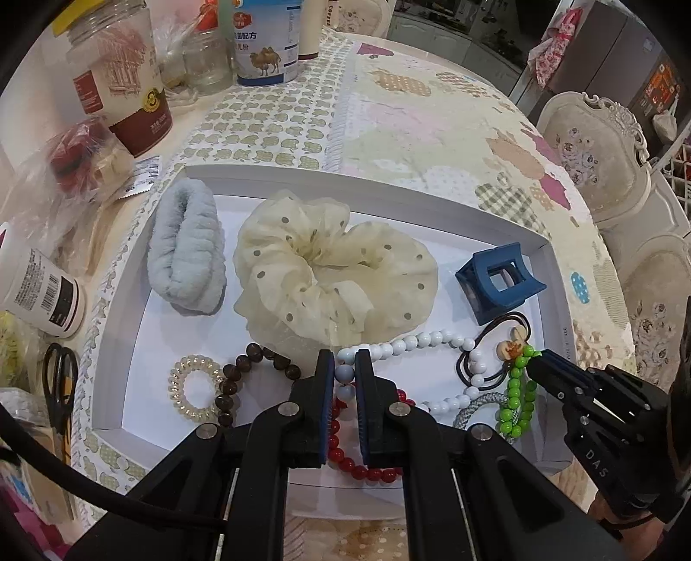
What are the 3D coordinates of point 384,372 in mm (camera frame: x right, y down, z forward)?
(24, 51, 159)

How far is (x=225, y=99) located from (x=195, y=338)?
12.74 inches

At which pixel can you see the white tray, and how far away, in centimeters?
(545, 276), 20.0 centimeters

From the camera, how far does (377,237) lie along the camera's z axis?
16.5cm

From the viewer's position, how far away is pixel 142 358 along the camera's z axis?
0.446 ft

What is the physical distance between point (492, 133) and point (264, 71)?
0.36 metres

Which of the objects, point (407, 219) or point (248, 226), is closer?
point (248, 226)

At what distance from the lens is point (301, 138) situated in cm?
24.3

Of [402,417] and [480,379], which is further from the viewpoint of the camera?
[480,379]

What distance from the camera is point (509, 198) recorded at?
0.855 feet

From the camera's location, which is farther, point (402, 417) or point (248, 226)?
point (248, 226)

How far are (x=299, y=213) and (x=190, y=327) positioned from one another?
103mm

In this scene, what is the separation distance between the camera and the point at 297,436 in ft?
0.24

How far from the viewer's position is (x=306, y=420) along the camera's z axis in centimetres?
7.8

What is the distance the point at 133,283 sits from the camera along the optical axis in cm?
13.8

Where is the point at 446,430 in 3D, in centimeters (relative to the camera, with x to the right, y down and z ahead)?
(3.3, 4.5, 7.3)

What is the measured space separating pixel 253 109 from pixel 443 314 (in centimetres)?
31.4

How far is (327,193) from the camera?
0.19 metres
